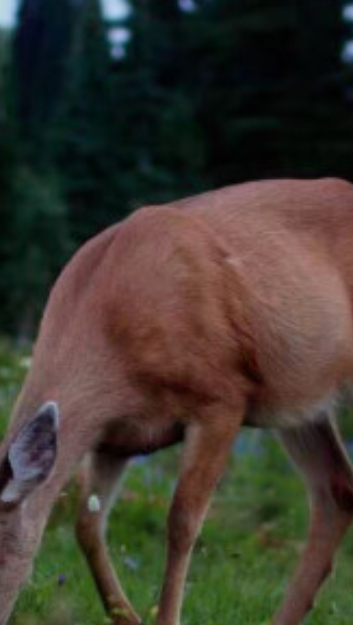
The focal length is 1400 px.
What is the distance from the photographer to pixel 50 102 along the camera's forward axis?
59598 millimetres

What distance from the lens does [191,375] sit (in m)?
5.63

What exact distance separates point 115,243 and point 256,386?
0.84m

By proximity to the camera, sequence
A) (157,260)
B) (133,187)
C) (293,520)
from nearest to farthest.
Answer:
(157,260) → (293,520) → (133,187)

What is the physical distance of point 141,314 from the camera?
5588 mm

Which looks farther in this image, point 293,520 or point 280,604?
point 293,520

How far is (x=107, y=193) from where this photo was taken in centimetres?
2889

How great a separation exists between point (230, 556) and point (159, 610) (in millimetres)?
2621

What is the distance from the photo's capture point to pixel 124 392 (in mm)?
5590

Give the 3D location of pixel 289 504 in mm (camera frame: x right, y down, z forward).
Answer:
(790, 1349, 9775)

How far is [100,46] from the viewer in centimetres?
3280

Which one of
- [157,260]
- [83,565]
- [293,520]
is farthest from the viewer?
[293,520]

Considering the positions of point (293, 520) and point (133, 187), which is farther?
point (133, 187)

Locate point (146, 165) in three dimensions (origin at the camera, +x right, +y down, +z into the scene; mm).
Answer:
(-551, -2662, 25853)

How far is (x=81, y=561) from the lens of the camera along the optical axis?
697cm

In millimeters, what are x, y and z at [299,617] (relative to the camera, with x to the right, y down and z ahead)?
(518, 1278, 5810)

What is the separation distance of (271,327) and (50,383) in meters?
1.02

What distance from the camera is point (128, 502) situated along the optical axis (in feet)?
28.5

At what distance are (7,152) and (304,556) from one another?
74.0 ft

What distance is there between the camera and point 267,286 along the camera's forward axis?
6.01 m

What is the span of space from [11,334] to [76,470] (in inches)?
523

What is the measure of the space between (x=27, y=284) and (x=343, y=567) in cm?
1338

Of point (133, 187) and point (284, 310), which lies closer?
point (284, 310)
